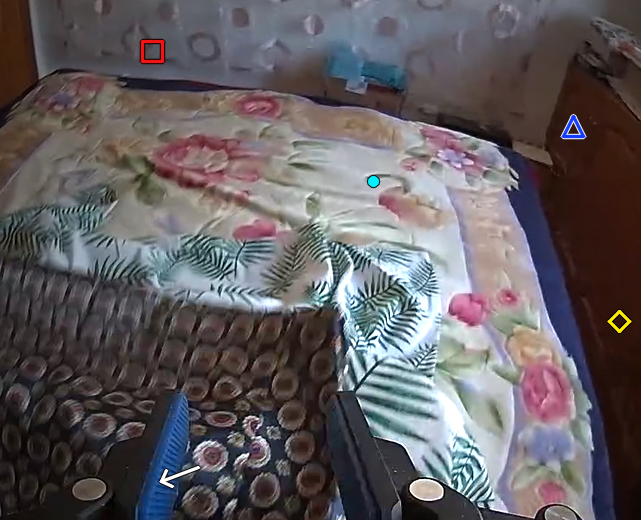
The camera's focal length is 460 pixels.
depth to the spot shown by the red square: 1860 mm.
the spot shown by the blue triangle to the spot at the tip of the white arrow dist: 1946 mm.
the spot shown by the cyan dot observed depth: 984 mm.
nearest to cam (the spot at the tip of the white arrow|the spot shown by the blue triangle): The spot at the tip of the white arrow.
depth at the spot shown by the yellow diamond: 1193 mm.
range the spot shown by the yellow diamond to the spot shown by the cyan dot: 906 mm.
